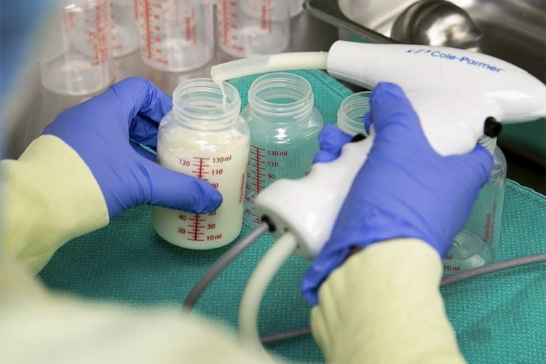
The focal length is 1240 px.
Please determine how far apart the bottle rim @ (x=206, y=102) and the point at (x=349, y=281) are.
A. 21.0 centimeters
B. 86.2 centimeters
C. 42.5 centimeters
A
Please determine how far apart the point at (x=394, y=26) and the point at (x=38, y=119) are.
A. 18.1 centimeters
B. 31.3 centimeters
B
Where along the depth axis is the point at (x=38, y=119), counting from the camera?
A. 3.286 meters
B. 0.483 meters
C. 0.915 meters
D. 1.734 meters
C
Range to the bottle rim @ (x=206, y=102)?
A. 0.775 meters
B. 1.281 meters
A
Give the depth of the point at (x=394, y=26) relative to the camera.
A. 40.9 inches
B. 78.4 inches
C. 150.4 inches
A
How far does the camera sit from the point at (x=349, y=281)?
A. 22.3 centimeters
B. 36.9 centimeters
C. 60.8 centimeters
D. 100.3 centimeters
C
